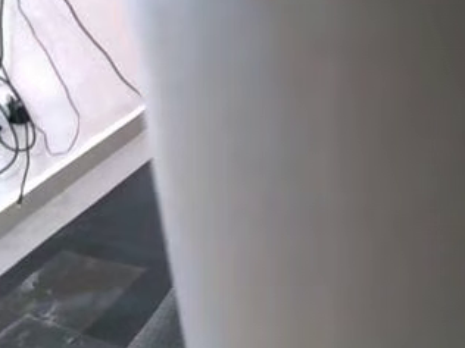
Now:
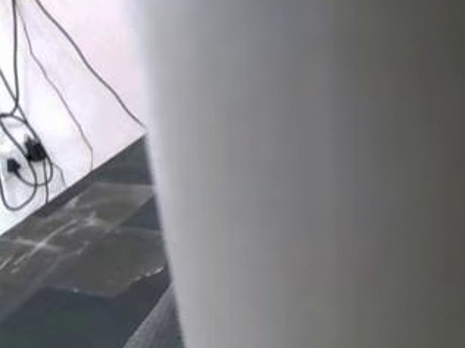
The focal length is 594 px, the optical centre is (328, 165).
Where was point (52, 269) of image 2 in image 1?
out of view
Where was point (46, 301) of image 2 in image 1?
out of view
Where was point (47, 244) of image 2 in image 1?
out of view
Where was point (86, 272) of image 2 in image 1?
out of view
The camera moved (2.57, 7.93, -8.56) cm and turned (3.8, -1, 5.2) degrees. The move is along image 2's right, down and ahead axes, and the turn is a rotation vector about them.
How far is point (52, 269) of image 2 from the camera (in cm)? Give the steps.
In image 1: out of view, so can't triangulate
Depth by eye ≈ 36.4 cm
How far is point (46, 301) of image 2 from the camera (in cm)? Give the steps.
In image 1: out of view, so can't triangulate
Depth by eye ≈ 33.3 cm
